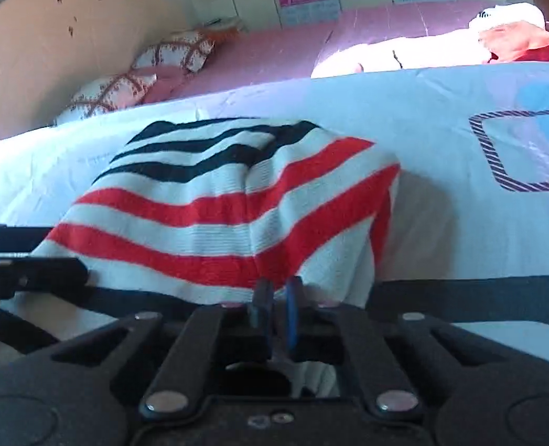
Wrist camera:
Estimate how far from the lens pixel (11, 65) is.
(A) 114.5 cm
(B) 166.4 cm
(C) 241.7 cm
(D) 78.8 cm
(A) 114.5 cm
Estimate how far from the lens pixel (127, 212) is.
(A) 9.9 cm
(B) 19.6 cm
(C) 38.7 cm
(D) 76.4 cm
(B) 19.6 cm
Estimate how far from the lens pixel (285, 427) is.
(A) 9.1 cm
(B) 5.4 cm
(B) 5.4 cm
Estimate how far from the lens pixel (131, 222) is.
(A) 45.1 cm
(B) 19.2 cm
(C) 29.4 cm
(B) 19.2 cm
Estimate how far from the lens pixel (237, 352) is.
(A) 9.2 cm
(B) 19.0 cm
(A) 9.2 cm
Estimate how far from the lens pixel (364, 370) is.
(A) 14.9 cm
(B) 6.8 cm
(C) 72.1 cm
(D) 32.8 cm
(B) 6.8 cm
